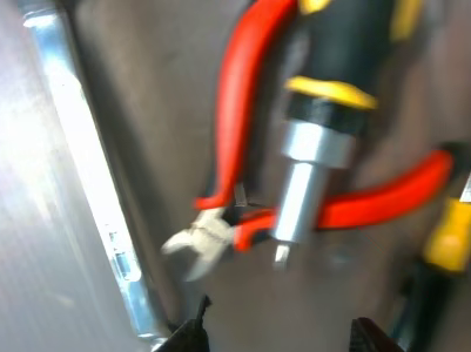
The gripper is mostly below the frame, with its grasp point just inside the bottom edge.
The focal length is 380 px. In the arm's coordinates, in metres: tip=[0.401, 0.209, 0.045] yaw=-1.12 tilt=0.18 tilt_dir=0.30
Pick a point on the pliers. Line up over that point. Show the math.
Pliers: pixel (222, 230)
Spot straight below the gripper: (273, 264)
Error right in the picture ≈ -0.019 m
Error up in the picture ≈ 0.017 m
Picture right, in the arm's axes = (cos(yaw), sin(yaw)) = (cos(-1.12), sin(-1.12)) = (0.436, -0.900)
Picture up, in the arm's axes = (-sin(yaw), cos(yaw)) = (0.900, 0.436)
Move = error right * picture right + error up * picture up = -0.019 * (0.436, -0.900) + 0.017 * (0.900, 0.436) = (0.007, 0.025) m
New position = tip + move = (0.401, 0.209) + (0.007, 0.025) = (0.408, 0.234) m
Length of the move = sqrt(0.007^2 + 0.025^2) = 0.026 m
Lined up to begin with (within 0.02 m)? 0.026 >= 0.02, so no
